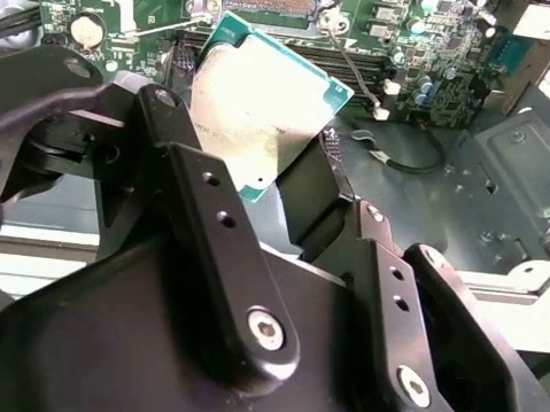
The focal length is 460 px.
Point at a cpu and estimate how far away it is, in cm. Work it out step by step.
Pixel: (269, 110)
Edges: (194, 75), (303, 147)
Apparent span = √((303 − 194)² + (147 − 75)²) = 131 px
True span ≈ 4.4 cm
Depth = focal length × true span ÷ apparent span = 460 × 4.4 ÷ 131 = 15.5 cm
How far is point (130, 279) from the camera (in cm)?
7.2
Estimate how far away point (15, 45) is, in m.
0.318
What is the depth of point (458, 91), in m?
0.314
